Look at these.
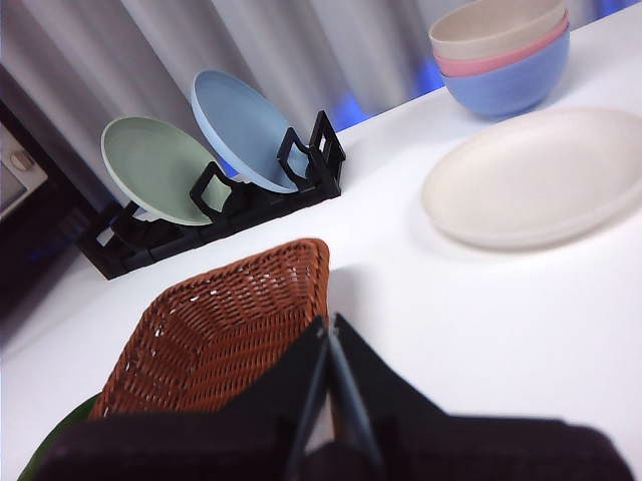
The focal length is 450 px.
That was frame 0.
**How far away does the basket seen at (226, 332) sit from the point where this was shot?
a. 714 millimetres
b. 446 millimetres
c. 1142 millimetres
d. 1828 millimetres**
b

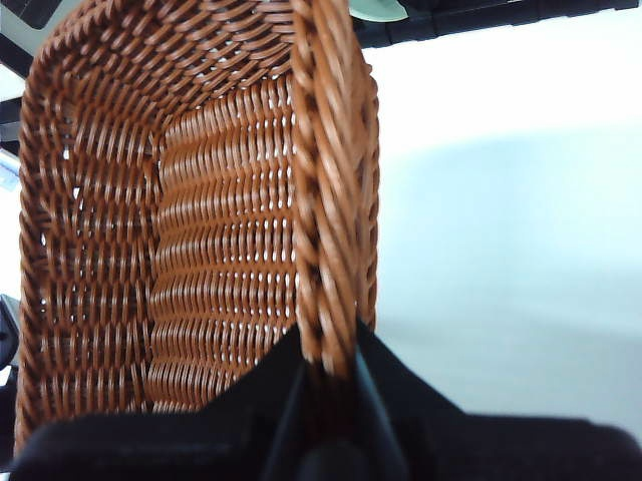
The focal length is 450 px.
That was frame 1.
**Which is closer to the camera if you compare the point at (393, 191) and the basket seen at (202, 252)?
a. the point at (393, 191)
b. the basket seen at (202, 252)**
b

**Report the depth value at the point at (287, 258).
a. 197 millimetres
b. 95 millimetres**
a

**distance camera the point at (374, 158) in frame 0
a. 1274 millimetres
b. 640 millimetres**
b

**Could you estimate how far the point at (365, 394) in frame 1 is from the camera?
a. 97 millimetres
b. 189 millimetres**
a

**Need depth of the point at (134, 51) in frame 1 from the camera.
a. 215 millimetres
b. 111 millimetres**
a

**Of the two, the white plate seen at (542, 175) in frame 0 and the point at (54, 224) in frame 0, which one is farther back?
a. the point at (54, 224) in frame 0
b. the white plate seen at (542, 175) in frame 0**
a

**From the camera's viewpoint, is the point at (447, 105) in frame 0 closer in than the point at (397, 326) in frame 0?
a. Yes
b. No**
b

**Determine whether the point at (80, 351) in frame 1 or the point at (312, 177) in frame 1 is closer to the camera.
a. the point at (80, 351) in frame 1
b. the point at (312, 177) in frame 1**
b

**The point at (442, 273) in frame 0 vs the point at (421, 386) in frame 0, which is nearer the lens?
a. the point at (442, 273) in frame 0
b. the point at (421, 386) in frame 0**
b

